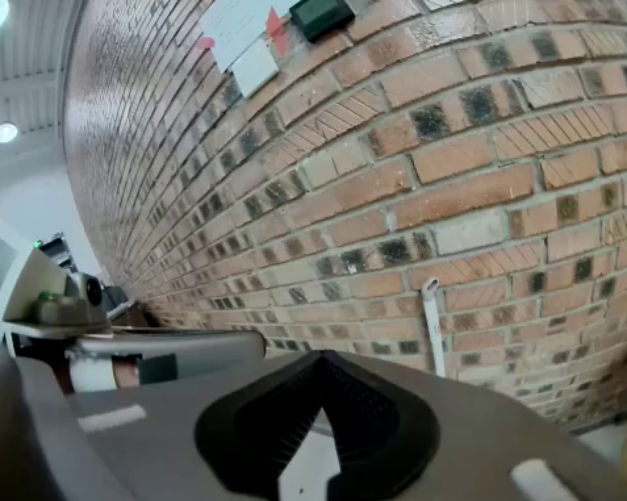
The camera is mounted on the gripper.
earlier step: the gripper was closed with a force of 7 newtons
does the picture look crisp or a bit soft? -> a bit soft and blurry
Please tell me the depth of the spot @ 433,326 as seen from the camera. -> Roughly 34.3 cm
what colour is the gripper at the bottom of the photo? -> the gripper is black.
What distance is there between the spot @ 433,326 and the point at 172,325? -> Roughly 163.5 cm
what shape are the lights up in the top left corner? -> they look round.
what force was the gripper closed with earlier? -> it was closed with a force of 7 newtons.
